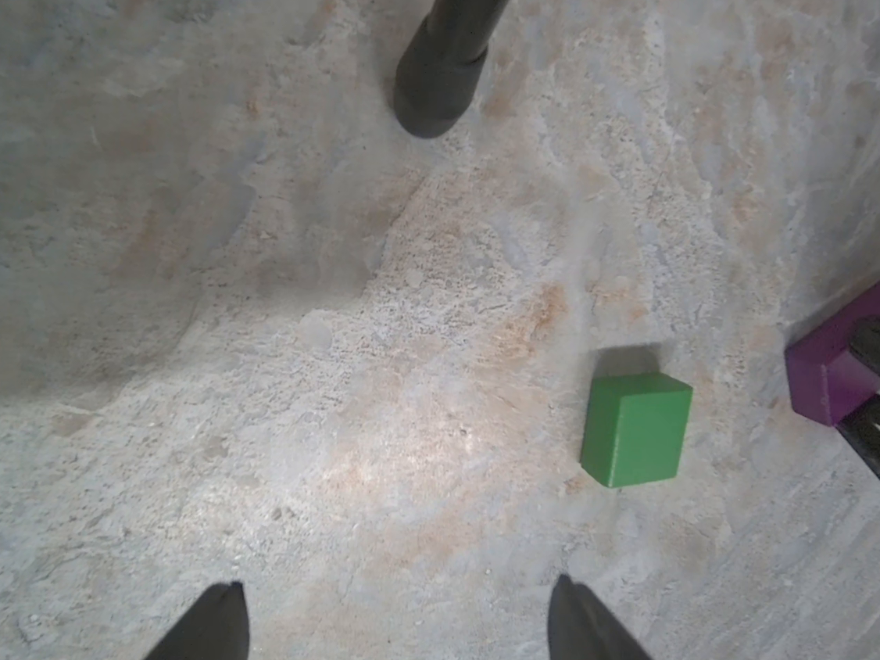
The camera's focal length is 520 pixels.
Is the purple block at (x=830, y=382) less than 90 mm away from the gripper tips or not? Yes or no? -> No.
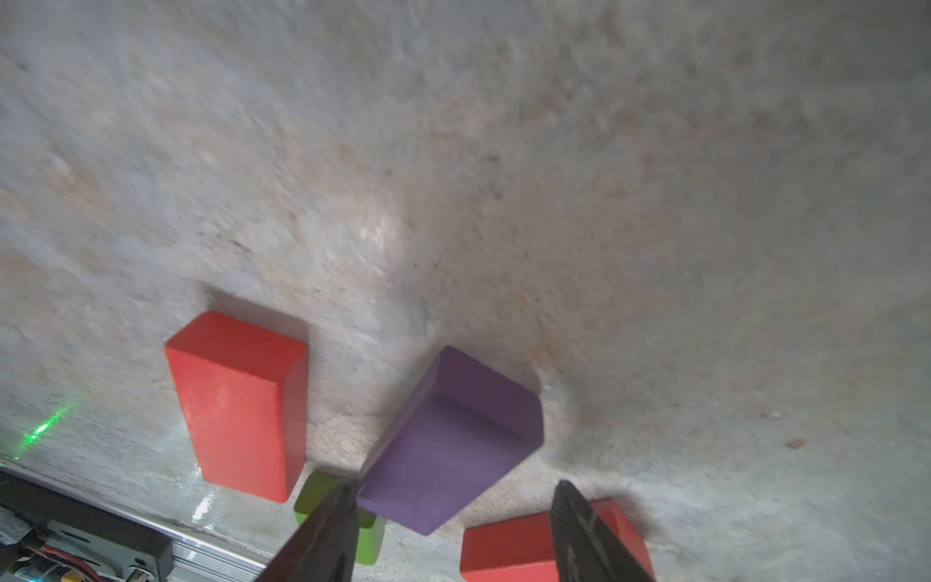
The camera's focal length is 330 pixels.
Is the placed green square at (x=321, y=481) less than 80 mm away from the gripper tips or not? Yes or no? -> Yes.
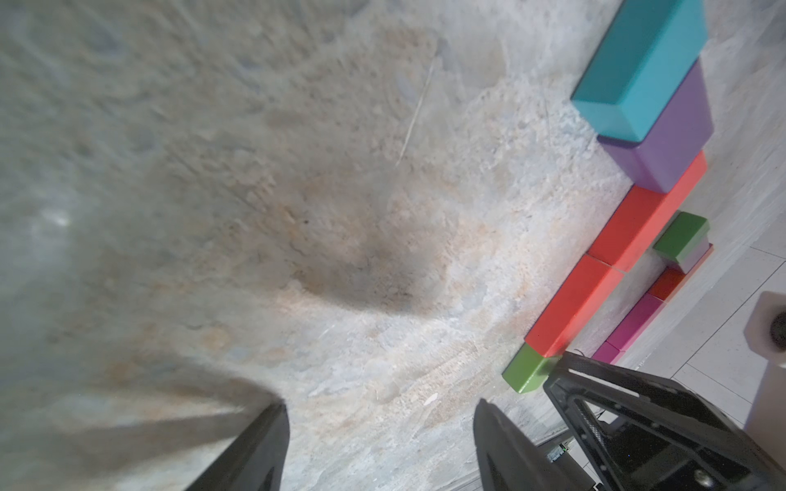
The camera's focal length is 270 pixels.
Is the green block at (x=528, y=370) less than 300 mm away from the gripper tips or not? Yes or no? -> Yes.
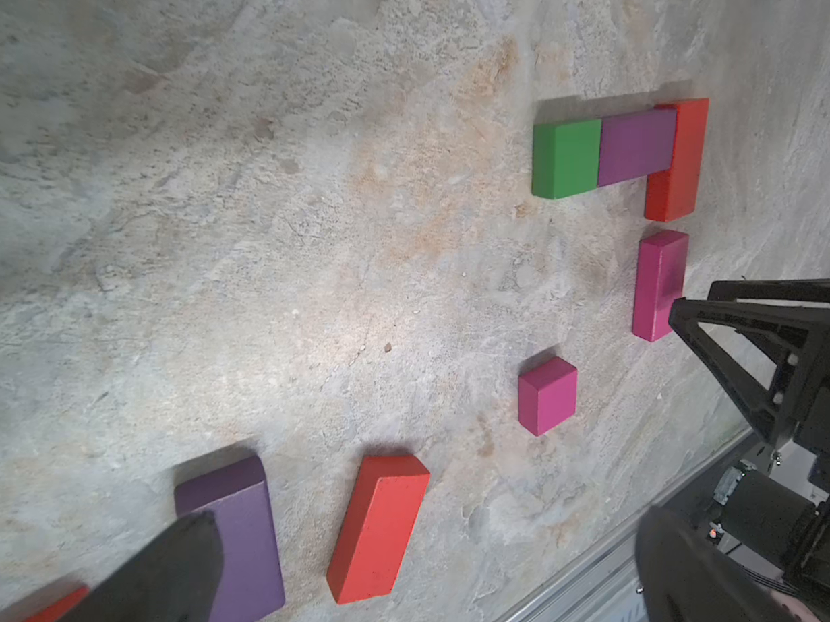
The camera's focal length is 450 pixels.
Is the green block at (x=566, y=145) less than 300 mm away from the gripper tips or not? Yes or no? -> Yes.
